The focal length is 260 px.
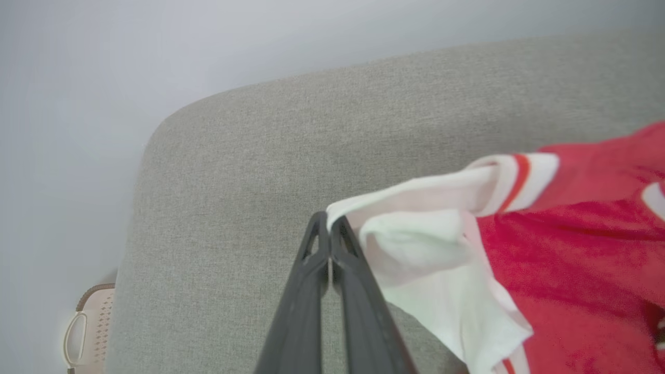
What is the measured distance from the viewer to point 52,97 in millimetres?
490

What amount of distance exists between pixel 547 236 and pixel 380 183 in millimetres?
129

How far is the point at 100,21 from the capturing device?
12.95 inches

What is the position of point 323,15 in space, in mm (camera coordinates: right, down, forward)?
(-9, -203, 310)

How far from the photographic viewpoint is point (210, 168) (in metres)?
0.286

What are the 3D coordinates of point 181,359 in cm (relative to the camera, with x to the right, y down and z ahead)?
(-13.2, 15.8, 21.8)

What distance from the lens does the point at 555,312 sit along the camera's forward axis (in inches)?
6.82

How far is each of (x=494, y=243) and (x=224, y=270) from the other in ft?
0.743

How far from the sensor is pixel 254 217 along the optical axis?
24.7cm

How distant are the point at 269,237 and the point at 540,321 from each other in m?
0.218

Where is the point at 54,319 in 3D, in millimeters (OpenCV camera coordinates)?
(-602, 304, 516)

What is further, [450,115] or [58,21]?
[58,21]

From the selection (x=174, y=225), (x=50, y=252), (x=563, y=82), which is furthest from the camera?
(x=50, y=252)

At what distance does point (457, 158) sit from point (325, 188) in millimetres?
120

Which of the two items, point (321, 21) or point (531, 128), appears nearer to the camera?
point (531, 128)

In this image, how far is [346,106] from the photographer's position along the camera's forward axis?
0.886 feet

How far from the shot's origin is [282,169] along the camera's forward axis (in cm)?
25.9

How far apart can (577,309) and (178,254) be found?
341 millimetres

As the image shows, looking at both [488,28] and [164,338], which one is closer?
[164,338]

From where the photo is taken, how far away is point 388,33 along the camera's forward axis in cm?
32.7

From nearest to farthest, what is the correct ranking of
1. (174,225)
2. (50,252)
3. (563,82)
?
(563,82), (174,225), (50,252)

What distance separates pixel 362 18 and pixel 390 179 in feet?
0.707

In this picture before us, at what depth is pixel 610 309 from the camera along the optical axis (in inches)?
6.43
